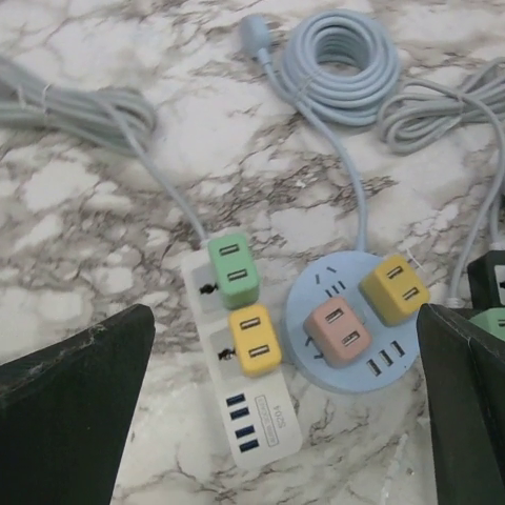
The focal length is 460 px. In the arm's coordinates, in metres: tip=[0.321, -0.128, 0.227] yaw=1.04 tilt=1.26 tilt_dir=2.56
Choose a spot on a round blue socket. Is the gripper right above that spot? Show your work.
Round blue socket: pixel (331, 278)
Where the gripper would land: (257, 374)
Offset right in the picture ≈ 0.057 m
Offset up in the picture ≈ 0.079 m
Picture right, in the arm's axes = (cos(yaw), sin(yaw)) = (cos(1.04), sin(1.04)) = (0.506, 0.862)
Picture up, in the arm's axes = (-sin(yaw), cos(yaw)) = (-0.862, 0.506)
Move = offset right * picture right + offset up * picture up = 0.057 * (0.506, 0.862) + 0.079 * (-0.862, 0.506) = (-0.039, 0.089) m
Target = tip + move = (0.321, -0.128) + (-0.039, 0.089) = (0.282, -0.039) m
Distance to move = sqrt((-0.039)^2 + 0.089^2) = 0.097 m
Lined up (within 0.02 m)? 0.097 >= 0.02, so no
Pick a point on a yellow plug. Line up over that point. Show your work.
Yellow plug: pixel (392, 289)
Where the gripper would land: (257, 374)
Offset right in the picture ≈ 0.089 m
Offset up in the picture ≈ 0.057 m
Picture right, in the arm's axes = (cos(yaw), sin(yaw)) = (cos(1.04), sin(1.04)) = (0.506, 0.862)
Picture up, in the arm's axes = (-sin(yaw), cos(yaw)) = (-0.862, 0.506)
Move = offset right * picture right + offset up * picture up = 0.089 * (0.506, 0.862) + 0.057 * (-0.862, 0.506) = (-0.004, 0.106) m
Target = tip + move = (0.321, -0.128) + (-0.004, 0.106) = (0.317, -0.022) m
Distance to move = sqrt((-0.004)^2 + 0.106^2) = 0.106 m
Lined up already (within 0.02 m)? 0.106 >= 0.02, so no
